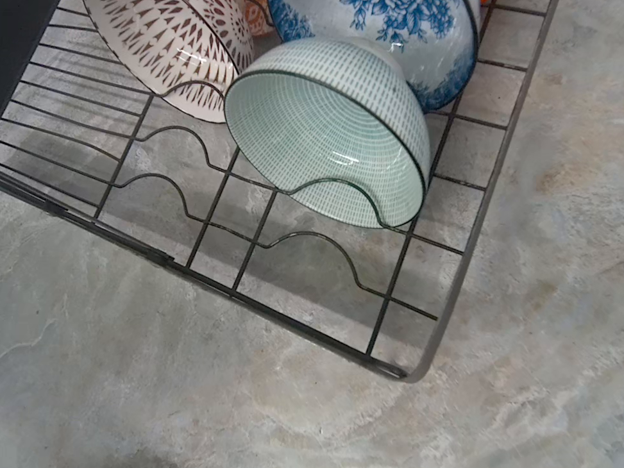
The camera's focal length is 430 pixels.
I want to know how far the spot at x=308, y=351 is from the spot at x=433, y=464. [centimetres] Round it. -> 9
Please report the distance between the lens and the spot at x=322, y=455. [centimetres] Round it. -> 25
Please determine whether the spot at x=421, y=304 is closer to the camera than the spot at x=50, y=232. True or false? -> True.
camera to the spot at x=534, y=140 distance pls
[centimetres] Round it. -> 26
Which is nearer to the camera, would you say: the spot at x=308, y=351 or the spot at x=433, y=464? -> spot at x=433, y=464
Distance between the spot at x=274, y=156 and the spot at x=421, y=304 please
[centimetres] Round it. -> 12
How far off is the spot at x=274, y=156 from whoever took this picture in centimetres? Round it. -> 27
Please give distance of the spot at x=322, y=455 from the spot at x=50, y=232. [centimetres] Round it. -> 28
